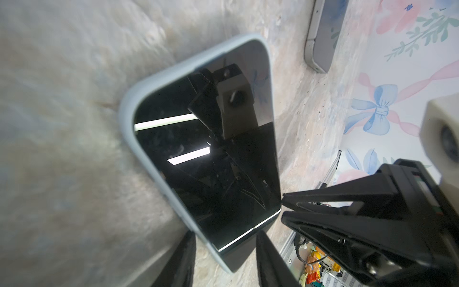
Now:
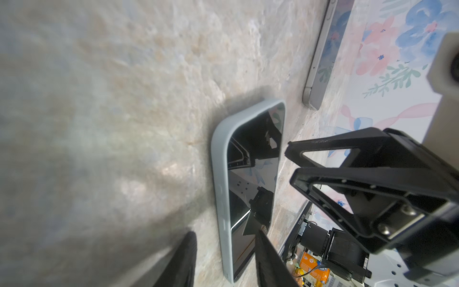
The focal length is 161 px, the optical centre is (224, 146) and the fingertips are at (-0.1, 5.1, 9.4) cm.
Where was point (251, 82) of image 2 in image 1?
[213, 17]
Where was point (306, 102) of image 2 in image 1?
[309, 61]
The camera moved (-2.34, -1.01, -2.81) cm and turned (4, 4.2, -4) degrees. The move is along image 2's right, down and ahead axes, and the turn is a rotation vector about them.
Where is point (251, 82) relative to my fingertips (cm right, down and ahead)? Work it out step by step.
Same point in image 1: (213, 17)
Lens distortion: small
Without the rotation = (213, 17) rotated by (-4, -4.2, 4) degrees = (210, 33)
Parallax in y = 33 - 82 = -49 px
Pixels from centre = 33 - 146 = -113 px
Depth = (focal length * move down - pixels from centre * move ahead) / parallax = (161 * (-1.01) - (-113) * (-2.81)) / (-49) = (-162.61 - 317.53) / (-49) = -480.14 / (-49) = 9.8 cm
Right of the camera ≈ 1.6 cm
Down from the camera ≈ -3.7 cm
From the fingertips = (right, down, depth) - fingertips = (1.6, -3.7, 9.8) - (-0.1, 5.1, 9.4) = (1.7, -8.8, 0.4) cm
Between the fingers? no
